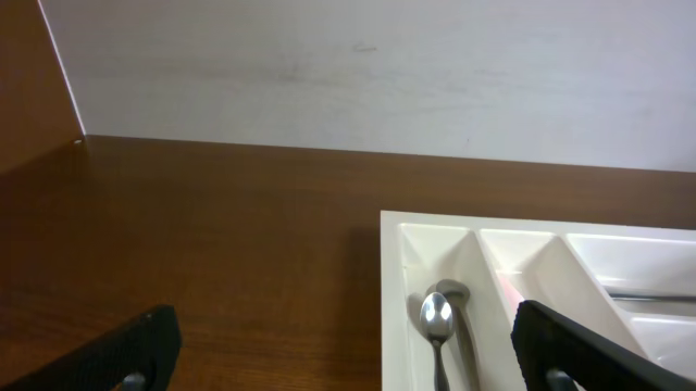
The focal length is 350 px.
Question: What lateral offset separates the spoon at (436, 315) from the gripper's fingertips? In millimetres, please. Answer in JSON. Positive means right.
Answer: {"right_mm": 72}

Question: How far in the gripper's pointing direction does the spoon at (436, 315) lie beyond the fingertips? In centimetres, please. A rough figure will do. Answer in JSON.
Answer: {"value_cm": 15}

